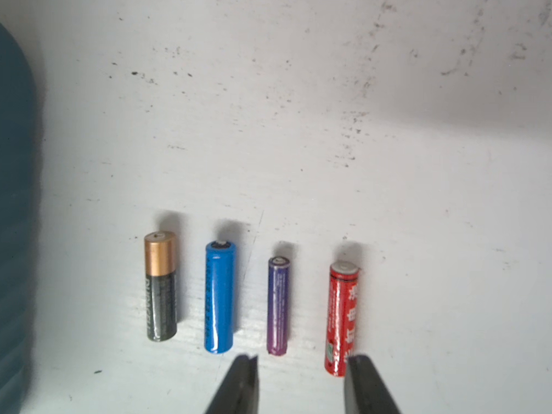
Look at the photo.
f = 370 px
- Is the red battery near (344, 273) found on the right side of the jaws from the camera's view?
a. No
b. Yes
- b
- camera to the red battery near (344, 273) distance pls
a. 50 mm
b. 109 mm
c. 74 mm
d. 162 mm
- d
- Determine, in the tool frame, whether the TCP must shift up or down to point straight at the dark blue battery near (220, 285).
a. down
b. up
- a
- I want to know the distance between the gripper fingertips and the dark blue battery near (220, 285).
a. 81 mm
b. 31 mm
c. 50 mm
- a
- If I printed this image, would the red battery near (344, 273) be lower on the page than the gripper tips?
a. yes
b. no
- b
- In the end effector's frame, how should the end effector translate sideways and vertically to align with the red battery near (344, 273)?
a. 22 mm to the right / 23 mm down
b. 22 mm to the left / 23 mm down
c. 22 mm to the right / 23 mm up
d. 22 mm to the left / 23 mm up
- a
